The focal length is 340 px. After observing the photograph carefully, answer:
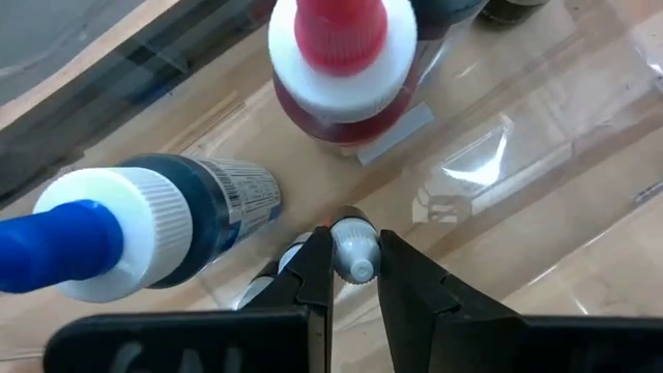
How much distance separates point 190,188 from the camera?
0.263ft

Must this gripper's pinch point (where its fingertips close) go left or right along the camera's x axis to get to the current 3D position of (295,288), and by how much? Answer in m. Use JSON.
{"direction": "left", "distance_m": 0.018}

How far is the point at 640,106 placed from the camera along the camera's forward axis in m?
0.147

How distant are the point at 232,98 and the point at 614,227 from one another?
0.186 m

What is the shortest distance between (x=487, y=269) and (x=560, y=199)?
0.151 ft

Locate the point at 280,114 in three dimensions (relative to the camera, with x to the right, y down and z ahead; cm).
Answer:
(-2.6, -3.6, 15.9)

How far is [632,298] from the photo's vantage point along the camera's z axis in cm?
15.2

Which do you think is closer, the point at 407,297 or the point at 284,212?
the point at 407,297

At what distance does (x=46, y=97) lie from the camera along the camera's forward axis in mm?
153

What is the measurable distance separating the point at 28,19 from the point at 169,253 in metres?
0.177

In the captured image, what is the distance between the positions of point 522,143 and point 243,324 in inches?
6.08

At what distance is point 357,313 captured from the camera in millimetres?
161

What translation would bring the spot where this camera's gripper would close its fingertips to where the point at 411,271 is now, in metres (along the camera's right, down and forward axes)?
(0.008, 0.000, -0.033)

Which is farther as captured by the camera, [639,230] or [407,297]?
[639,230]

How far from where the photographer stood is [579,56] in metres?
0.148

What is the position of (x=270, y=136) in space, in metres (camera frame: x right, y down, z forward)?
(-0.030, -0.026, 0.160)

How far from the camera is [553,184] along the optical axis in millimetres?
151

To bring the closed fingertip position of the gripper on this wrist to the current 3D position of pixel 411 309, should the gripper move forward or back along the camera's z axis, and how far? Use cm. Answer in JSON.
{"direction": "back", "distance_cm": 3.7}

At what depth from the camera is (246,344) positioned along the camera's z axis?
0.036 metres

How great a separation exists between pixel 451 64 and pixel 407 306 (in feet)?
0.391

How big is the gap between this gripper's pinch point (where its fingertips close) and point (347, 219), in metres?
0.011

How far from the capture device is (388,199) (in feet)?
0.516

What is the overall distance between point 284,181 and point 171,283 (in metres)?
0.086

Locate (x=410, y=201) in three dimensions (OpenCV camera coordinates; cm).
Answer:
(3.6, 0.5, 15.7)

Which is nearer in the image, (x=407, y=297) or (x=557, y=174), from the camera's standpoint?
(x=407, y=297)
